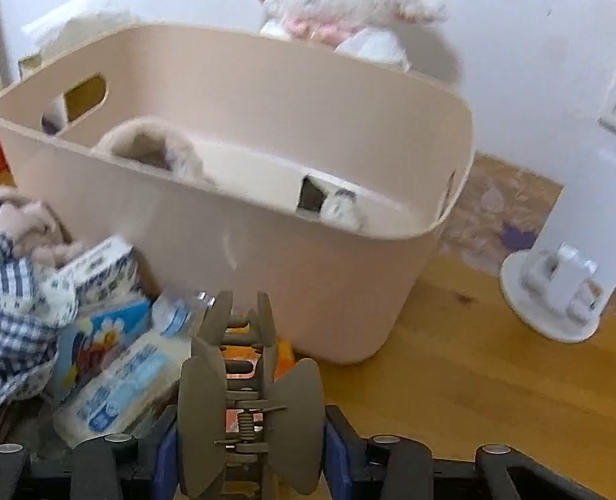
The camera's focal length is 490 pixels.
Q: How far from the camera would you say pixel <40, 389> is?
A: Approximately 19.2 cm
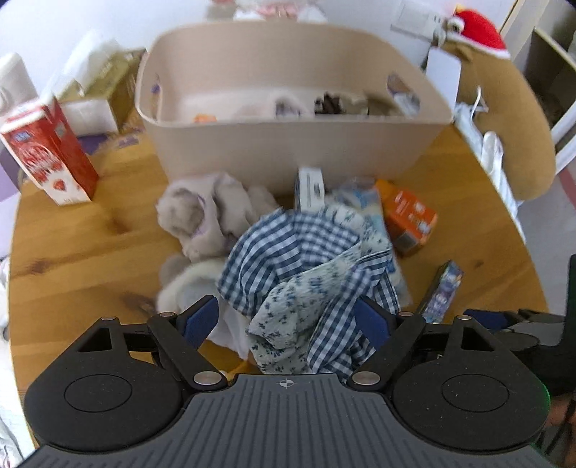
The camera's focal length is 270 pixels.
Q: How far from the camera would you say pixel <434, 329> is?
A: Approximately 8.4 cm
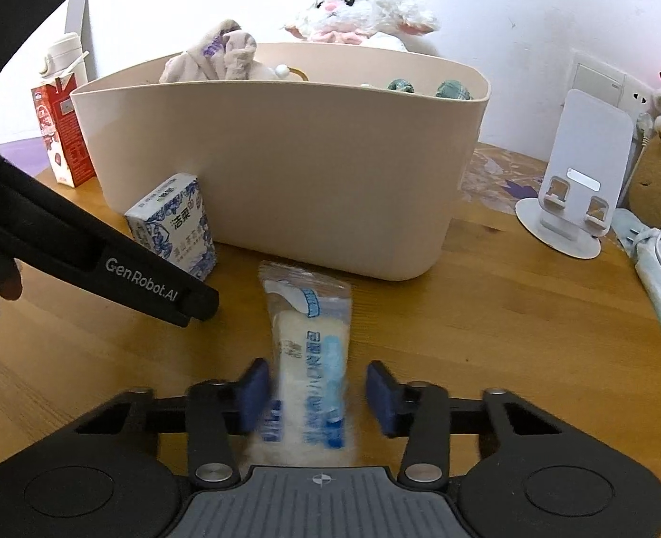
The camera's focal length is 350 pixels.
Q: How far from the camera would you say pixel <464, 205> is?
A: Approximately 28.5 cm
